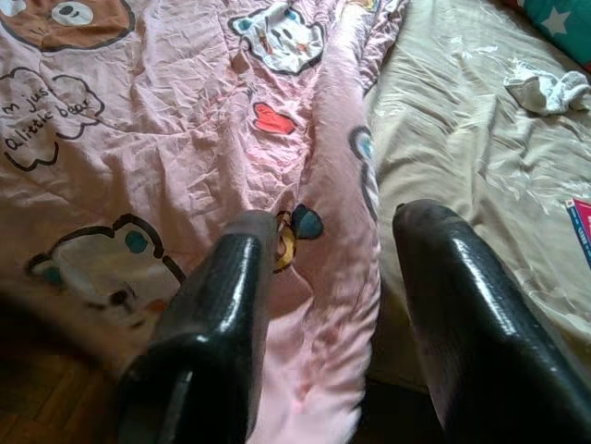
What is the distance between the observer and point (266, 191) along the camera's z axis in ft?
1.03

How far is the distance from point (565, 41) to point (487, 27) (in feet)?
0.63

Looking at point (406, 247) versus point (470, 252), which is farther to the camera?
point (406, 247)

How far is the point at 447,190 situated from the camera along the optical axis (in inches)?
19.59

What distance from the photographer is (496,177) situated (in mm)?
554

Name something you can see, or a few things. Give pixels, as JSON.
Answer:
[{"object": "beige sheet", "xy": [462, 166]}, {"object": "quilt", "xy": [185, 138]}, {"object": "small crumpled white cloth", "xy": [548, 91]}]

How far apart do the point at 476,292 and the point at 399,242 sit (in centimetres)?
3.9

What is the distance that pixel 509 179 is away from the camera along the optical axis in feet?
1.85

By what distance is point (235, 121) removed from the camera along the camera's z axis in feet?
1.13

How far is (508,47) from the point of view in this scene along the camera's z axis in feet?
2.67

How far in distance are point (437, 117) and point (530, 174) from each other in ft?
0.58

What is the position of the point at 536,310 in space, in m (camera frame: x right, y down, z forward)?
(0.040, 0.015, 0.060)

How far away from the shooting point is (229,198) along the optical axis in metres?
0.30

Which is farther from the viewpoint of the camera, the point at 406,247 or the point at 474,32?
the point at 474,32

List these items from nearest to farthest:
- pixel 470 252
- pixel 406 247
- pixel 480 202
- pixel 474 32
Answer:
pixel 470 252 → pixel 406 247 → pixel 480 202 → pixel 474 32

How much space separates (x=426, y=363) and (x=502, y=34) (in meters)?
1.00

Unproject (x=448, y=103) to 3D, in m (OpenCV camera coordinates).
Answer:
(0.270, -0.203, 0.632)

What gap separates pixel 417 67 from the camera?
670 millimetres
